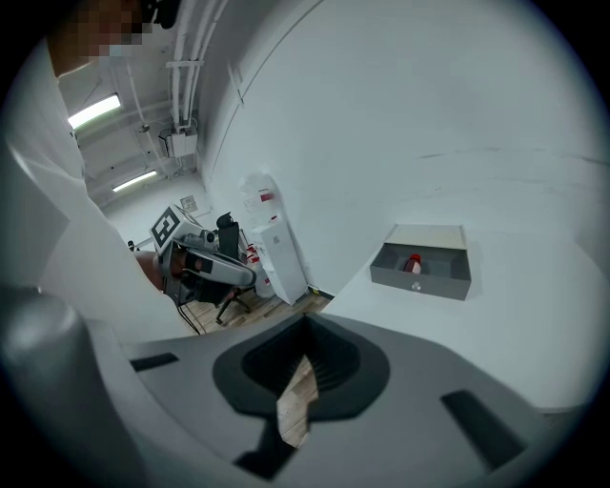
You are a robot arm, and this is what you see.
Prompt: Which is at a greater distance from the camera, the box at (419,283) or pixel (190,129)?
Response: pixel (190,129)

Prompt: Calculate the distance from the box at (419,283) to pixel (190,129). Answer in millimeters. Number only.
Response: 3256

Prompt: depth from camera for pixel (333,274)
Answer in millimeters. Number only.
Response: 1082

Prompt: From the camera, how far is pixel (367,147) in millimeters? Number only.
Response: 535

Prompt: What depth would a depth sensor at the camera report for pixel (360,145) in millimeters? Number only.
Response: 551

